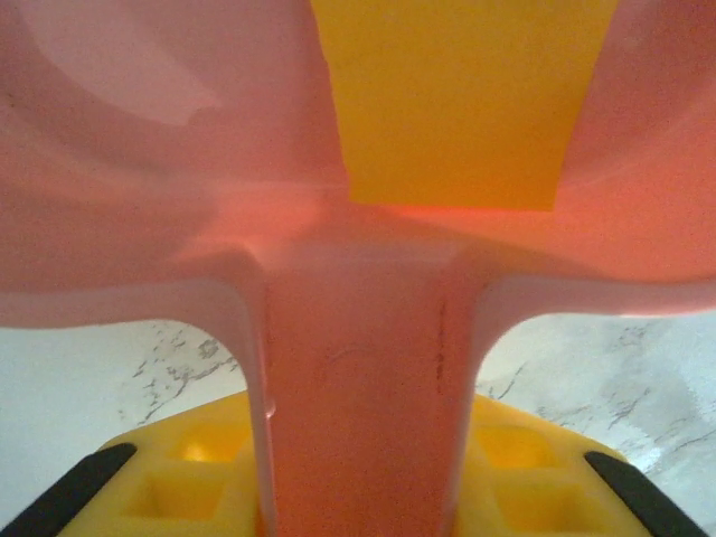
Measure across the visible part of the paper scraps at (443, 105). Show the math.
Real size ≈ 4.1 cm
Edges: (335, 105), (581, 105)
Size in pixels = 581 - 335 = 246 px
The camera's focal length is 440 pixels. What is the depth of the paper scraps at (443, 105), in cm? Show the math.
Distance from the camera = focal length × real size / size in pixels = 440 × 4.1 / 246 = 7.3 cm
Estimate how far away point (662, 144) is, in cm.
7.3
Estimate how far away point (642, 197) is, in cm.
7.0
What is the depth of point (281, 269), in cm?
5.2
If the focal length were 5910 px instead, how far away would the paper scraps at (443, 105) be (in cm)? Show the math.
Distance from the camera = focal length × real size / size in pixels = 5910 × 4.1 / 246 = 98.5 cm
